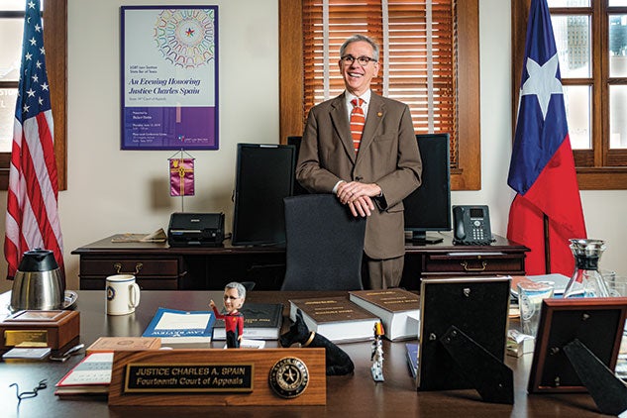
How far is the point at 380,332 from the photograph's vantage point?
0.99 m

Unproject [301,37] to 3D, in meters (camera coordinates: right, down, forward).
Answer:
(-0.07, -1.02, 3.37)

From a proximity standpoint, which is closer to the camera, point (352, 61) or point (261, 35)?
point (352, 61)

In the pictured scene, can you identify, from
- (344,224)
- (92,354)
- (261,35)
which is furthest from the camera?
(261,35)

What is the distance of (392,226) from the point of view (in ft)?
8.48

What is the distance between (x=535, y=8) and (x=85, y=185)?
2837mm

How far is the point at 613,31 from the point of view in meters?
3.45

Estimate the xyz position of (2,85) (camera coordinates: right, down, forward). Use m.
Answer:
(-1.89, -0.75, 3.46)

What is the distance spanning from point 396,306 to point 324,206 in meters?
1.07

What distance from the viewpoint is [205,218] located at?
9.84 ft

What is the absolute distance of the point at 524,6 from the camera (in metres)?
3.40

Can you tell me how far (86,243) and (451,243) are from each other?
216 centimetres

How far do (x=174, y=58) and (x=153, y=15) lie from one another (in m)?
0.29

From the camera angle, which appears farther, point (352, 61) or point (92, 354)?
point (352, 61)

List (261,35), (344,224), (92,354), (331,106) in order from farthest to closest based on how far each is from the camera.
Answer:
1. (261,35)
2. (331,106)
3. (344,224)
4. (92,354)

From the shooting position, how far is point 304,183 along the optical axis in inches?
102

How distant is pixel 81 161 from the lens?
3438mm

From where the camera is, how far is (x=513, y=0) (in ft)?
11.2

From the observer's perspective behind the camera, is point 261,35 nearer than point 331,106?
No

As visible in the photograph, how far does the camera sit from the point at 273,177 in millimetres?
3025

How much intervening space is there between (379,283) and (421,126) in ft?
4.13

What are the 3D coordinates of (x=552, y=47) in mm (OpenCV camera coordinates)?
(1342, -910, 3195)

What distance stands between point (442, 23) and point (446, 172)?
100cm
